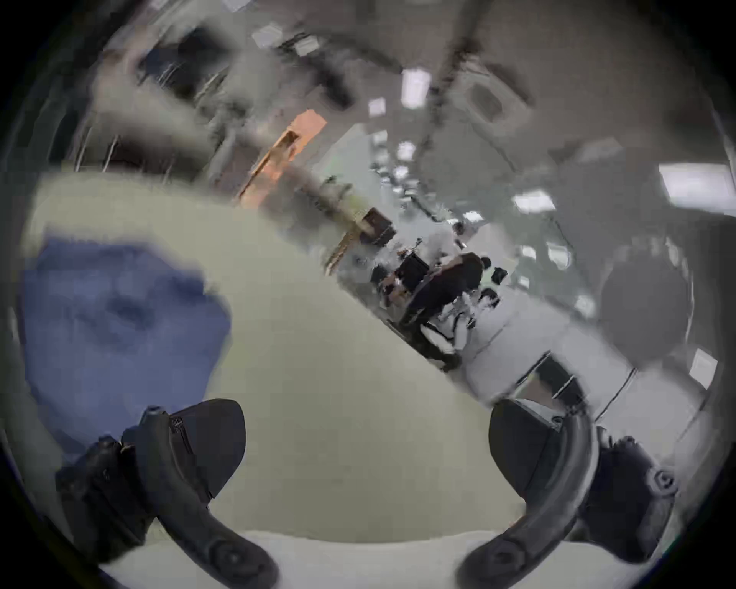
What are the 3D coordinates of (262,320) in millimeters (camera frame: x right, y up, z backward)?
(-259, -62, -490)

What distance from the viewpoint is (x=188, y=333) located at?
0.975ft

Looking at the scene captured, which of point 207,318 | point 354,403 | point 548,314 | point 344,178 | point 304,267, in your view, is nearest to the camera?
point 207,318

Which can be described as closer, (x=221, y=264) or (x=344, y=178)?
(x=221, y=264)

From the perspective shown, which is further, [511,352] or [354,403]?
[511,352]

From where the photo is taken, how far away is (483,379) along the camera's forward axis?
280.7 centimetres

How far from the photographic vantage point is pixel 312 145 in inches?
227.64

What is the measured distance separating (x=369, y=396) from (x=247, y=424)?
34.1 cm

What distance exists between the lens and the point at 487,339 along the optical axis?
3.31m

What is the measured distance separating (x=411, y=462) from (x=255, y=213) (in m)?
1.31

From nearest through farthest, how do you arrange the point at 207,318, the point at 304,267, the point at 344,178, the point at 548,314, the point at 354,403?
the point at 207,318 < the point at 354,403 < the point at 304,267 < the point at 548,314 < the point at 344,178

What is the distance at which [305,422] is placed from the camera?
0.34 meters

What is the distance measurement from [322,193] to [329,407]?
6388 millimetres

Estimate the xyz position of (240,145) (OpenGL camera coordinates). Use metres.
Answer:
(-1.353, 1.583, -1.681)

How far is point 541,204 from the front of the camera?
3.02 m

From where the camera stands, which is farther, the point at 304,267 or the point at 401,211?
the point at 401,211

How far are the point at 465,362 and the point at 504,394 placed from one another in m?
1.15

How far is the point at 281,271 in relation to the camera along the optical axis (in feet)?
2.54

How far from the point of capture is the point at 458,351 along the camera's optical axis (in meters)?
2.57

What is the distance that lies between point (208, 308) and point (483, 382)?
339.9cm

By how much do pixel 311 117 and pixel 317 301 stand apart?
7.82 meters

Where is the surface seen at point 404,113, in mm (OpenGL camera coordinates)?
(1218, 6054, -5546)

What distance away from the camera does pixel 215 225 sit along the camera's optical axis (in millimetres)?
647
